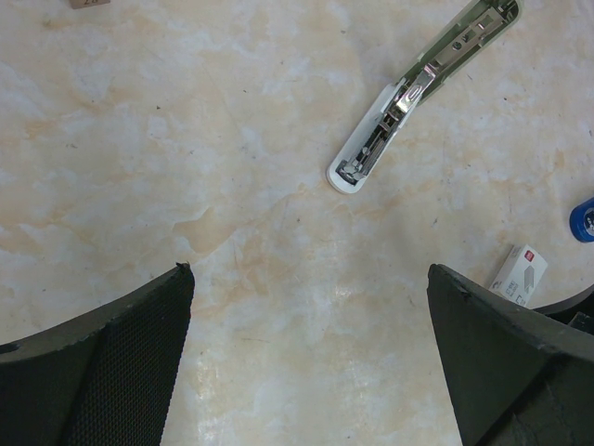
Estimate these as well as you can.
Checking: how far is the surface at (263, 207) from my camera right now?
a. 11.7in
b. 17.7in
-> a
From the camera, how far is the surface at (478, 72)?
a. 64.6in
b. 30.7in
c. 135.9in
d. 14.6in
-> d
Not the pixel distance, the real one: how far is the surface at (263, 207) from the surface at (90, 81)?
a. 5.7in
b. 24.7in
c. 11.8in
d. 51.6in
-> a
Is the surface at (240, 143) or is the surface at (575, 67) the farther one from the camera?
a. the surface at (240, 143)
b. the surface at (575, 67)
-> b
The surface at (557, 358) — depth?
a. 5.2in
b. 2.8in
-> b
